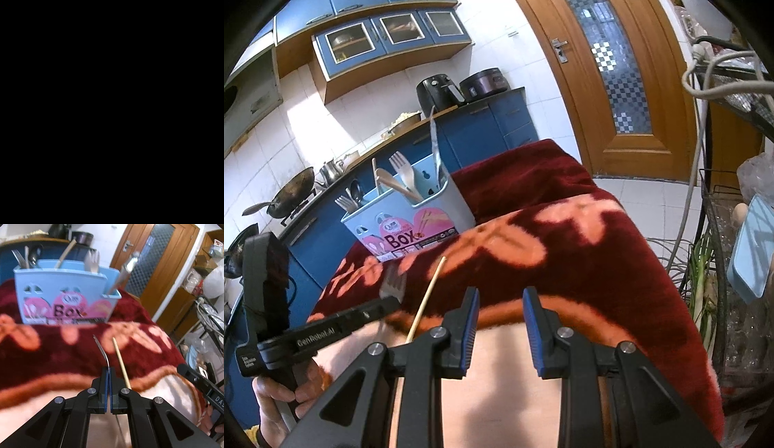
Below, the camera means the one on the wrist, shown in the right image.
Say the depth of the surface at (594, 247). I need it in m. Depth: 0.168 m.
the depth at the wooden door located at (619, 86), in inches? I'd say 33.6 in.
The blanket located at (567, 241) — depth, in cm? The camera is 18.8 cm from the blanket located at (567, 241).
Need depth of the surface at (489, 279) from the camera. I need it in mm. It's roughly 191 mm from the lens.
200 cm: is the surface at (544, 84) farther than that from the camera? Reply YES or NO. NO
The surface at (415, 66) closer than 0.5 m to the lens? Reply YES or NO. NO
